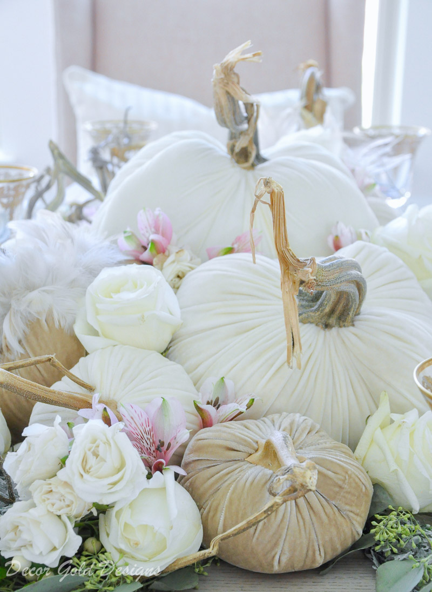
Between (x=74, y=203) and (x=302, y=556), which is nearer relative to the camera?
(x=302, y=556)

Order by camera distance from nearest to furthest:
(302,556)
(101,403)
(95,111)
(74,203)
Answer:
(302,556) → (101,403) → (74,203) → (95,111)

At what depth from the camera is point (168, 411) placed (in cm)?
42

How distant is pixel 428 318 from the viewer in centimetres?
56

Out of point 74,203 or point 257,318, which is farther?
point 74,203

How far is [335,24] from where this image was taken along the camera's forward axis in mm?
2059

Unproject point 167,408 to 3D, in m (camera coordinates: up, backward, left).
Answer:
(-0.08, -0.42, 0.04)

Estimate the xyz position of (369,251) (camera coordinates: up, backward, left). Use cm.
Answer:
(5, -60, -16)

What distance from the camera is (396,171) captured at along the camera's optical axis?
1.16 m

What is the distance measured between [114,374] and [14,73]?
9.49 ft

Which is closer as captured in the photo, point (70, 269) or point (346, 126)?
point (70, 269)

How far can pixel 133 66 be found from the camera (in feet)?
6.91

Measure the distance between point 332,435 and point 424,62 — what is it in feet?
7.97

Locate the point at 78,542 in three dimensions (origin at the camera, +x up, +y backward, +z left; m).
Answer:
(-0.16, -0.37, 0.09)

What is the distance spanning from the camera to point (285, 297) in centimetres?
42

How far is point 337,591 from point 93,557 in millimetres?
171

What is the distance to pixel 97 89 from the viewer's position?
5.95ft

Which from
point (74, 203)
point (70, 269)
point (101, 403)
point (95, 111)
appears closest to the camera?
point (101, 403)

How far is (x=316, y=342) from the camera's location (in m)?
0.51

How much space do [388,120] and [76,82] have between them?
151 centimetres

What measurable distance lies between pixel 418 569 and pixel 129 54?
81.3 inches

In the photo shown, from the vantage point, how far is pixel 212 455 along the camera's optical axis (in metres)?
0.42

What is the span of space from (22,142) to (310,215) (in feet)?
8.95
